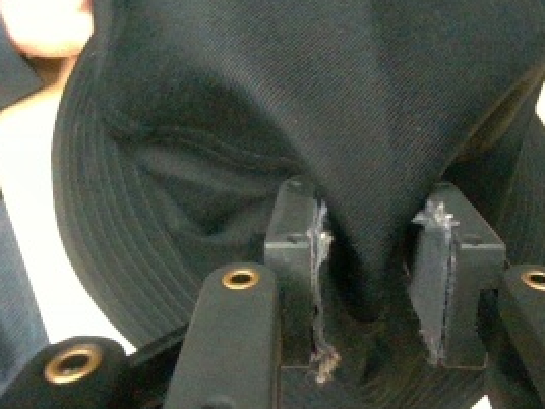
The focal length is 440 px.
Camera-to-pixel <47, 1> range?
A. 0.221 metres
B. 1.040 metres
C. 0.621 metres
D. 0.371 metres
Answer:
D
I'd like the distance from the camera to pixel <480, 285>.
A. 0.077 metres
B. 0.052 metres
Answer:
A
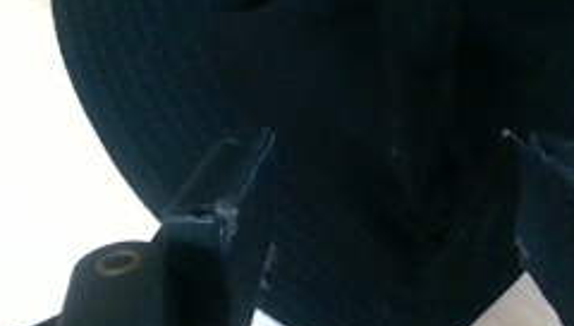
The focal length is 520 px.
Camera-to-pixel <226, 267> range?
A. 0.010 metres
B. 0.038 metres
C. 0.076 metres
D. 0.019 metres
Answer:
C
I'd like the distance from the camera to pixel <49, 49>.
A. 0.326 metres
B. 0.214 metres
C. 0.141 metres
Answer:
B
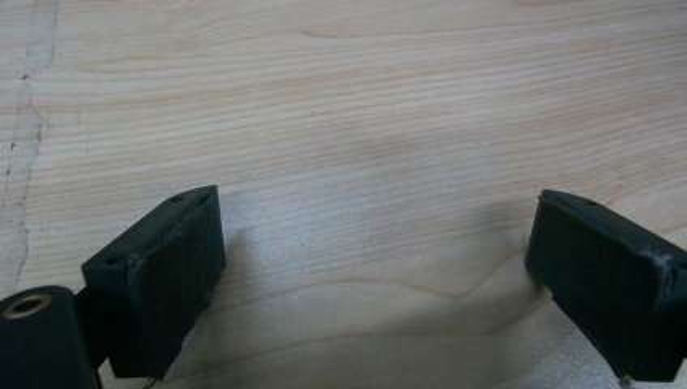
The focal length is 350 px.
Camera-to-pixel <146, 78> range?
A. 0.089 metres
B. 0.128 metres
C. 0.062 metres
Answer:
B
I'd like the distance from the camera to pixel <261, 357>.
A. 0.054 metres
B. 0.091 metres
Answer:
B
